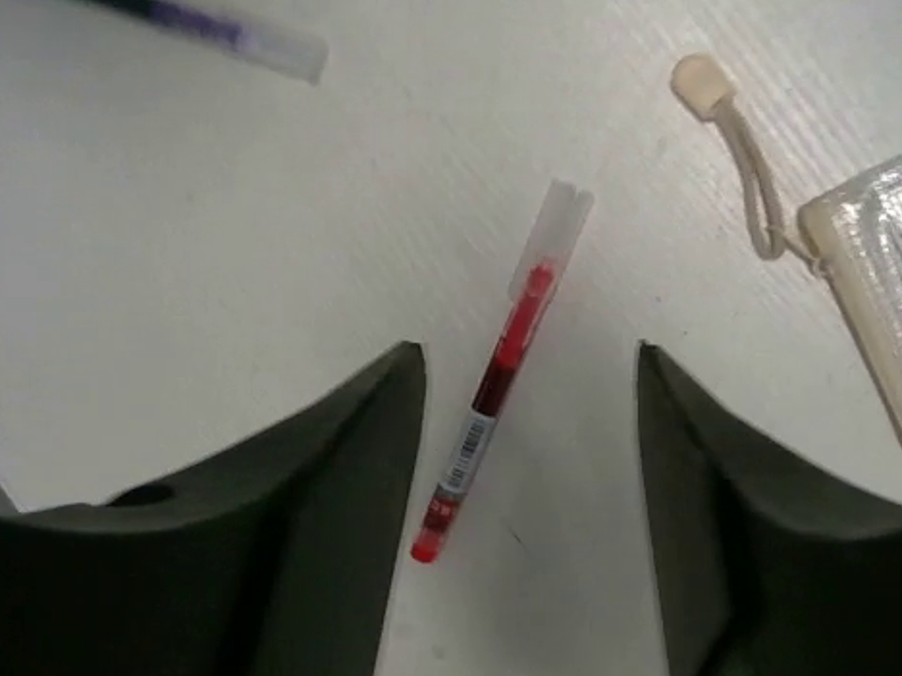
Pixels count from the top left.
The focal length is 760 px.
Is the claw currently positioned left of the purple pen at x=137, y=4? Return a boolean. -> false
Should the purple pen at x=137, y=4 go down or up in the frame in order to reach the red pen at x=498, y=382? -> down
Which way should the gripper move sideways to get away from the red pen at x=498, y=382, left or right? -> right
Is 10 cm of forward travel enough to carry the fingertips beyond the point where they line up with the red pen at x=498, y=382? Return a boolean. -> true
